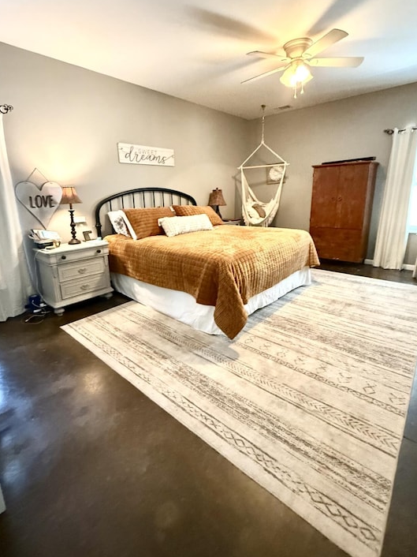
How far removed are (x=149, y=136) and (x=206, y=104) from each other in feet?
4.35

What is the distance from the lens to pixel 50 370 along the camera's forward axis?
1923 millimetres

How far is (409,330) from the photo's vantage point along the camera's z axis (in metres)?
2.44

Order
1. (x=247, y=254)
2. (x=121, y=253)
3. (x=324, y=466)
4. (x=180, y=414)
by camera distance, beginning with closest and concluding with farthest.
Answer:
1. (x=324, y=466)
2. (x=180, y=414)
3. (x=247, y=254)
4. (x=121, y=253)

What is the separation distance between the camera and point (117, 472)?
1264 mm

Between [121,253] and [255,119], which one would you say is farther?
[255,119]

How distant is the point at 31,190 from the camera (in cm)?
267

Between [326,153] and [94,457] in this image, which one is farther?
[326,153]

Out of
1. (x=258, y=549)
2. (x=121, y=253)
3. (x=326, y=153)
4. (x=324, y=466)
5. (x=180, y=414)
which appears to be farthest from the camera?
(x=326, y=153)

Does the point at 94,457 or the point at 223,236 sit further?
the point at 223,236

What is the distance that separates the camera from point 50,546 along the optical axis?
101 cm

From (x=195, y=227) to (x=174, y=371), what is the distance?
2.08 meters

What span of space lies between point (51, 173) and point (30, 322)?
1.56m

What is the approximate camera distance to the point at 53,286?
262cm

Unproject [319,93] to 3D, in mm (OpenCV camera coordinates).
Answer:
(1647, -2768, 3928)

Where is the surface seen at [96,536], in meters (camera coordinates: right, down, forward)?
(-0.41, 0.92, 1.04)

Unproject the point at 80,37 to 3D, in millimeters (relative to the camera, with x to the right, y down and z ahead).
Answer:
(-1155, -2180, 2240)

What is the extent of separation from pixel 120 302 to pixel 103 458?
1.88 meters

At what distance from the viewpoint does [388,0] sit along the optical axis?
194 cm

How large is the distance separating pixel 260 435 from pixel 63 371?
1359 millimetres

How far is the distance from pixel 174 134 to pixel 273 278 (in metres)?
2.80

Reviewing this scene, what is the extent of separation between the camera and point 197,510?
3.72 feet

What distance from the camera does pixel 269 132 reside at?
507cm
